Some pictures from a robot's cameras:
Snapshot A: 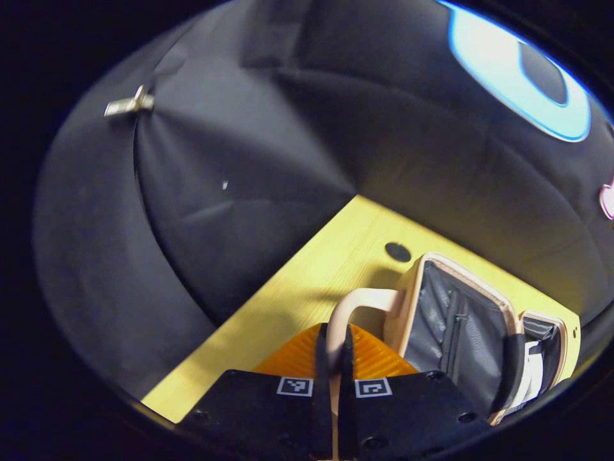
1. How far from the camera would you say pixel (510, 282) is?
30.9 cm
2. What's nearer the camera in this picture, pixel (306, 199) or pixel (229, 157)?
pixel (229, 157)
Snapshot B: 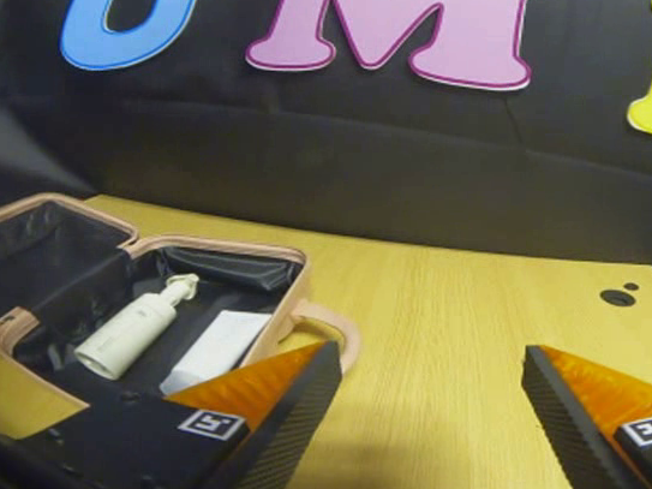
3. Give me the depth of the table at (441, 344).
35.4 cm
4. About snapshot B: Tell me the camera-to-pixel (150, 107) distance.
54.1 cm
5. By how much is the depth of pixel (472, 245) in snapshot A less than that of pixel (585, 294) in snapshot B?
6.8 cm
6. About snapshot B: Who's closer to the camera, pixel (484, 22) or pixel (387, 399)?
pixel (387, 399)
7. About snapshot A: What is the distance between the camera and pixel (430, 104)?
21.1 cm
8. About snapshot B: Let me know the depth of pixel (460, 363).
32.4 cm
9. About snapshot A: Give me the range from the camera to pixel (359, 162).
38.4 cm
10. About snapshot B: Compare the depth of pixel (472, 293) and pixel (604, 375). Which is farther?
pixel (472, 293)
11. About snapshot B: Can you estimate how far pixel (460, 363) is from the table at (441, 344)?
3.6 cm
